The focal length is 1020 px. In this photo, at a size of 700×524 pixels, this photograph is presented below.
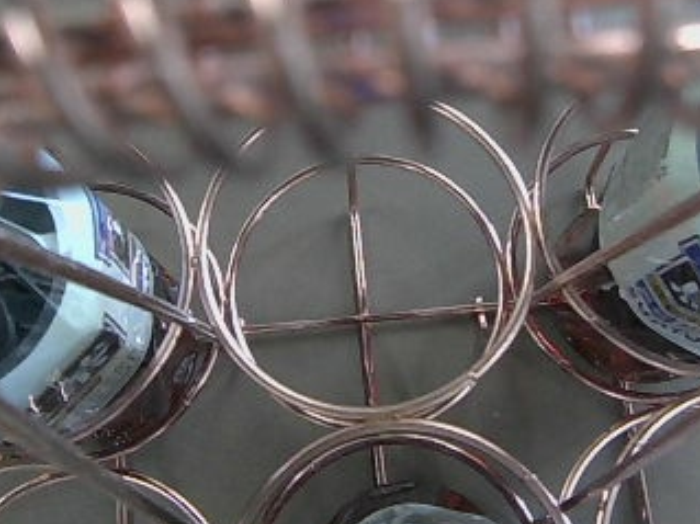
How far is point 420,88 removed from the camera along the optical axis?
8.3cm

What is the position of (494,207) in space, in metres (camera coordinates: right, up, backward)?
(0.054, 0.020, -0.377)

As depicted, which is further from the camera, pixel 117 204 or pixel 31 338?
pixel 117 204

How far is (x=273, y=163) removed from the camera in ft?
1.25

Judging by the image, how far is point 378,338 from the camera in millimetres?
368

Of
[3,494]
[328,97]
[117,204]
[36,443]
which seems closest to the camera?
[328,97]

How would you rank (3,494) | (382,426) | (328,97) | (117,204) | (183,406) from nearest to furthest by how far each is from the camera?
1. (328,97)
2. (382,426)
3. (183,406)
4. (3,494)
5. (117,204)

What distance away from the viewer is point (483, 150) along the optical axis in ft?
1.25

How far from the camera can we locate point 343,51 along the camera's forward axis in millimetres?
82

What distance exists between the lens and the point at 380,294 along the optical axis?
0.37 metres

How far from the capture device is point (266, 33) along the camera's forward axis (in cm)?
8.2

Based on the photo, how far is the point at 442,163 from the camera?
38.3 centimetres

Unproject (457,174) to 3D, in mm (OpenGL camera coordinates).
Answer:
(40, 33, -381)

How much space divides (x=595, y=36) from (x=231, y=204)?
30.1 cm

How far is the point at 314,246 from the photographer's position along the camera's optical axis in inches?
14.79

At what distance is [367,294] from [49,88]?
28.9 cm

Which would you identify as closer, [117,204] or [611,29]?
[611,29]

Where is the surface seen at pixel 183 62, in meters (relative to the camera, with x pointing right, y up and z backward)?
(-0.014, 0.016, -0.083)

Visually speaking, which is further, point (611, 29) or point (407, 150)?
point (407, 150)

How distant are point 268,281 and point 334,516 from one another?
0.08m

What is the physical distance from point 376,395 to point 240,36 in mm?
286

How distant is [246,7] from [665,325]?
20.0 cm

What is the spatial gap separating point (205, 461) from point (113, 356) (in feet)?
0.44
